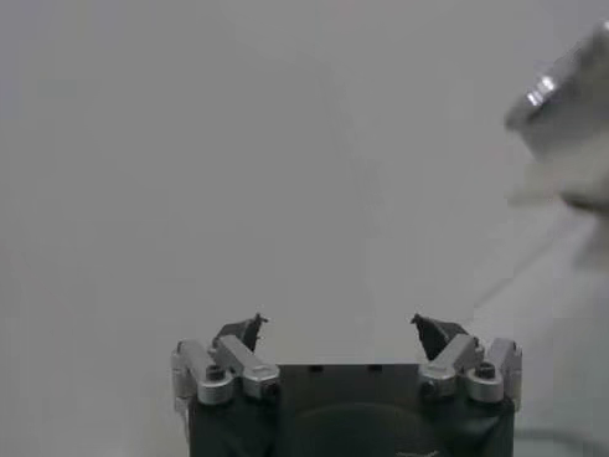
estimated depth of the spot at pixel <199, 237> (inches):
22.1
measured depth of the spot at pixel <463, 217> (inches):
23.3
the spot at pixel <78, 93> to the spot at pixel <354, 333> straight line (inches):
19.5
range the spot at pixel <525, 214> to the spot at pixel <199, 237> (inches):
18.0
